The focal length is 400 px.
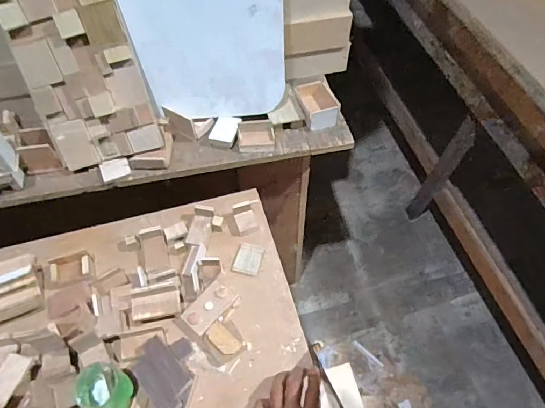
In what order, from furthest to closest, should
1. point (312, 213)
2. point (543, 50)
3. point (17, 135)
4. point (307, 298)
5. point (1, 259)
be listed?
1. point (312, 213)
2. point (307, 298)
3. point (543, 50)
4. point (17, 135)
5. point (1, 259)

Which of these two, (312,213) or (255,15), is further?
(312,213)

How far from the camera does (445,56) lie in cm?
125.4

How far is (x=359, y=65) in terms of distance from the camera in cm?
183.3

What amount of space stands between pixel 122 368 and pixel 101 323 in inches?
2.87

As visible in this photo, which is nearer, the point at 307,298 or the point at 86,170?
the point at 86,170

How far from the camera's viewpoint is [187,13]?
70.2 cm

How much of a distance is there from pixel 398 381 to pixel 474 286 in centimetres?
48.3

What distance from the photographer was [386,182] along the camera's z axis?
70.72 inches

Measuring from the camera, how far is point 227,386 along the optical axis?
1.844ft

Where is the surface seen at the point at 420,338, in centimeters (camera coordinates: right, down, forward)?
(49.6, 45.1, 132.6)

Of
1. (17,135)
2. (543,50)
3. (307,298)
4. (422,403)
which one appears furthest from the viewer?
(307,298)

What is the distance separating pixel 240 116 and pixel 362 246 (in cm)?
90.5

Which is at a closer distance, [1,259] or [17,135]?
[1,259]

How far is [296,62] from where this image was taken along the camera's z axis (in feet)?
2.911

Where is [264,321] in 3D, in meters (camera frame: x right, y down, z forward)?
(-0.012, 0.182, 0.615)

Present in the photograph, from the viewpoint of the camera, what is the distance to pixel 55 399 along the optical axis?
53.0cm

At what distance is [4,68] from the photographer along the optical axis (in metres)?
0.745

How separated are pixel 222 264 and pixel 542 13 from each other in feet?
3.623

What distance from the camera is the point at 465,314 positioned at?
1.390 metres

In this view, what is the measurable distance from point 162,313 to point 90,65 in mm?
435

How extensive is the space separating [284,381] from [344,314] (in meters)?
0.905

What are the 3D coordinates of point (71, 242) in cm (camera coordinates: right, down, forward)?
(-35.7, 6.8, 70.3)
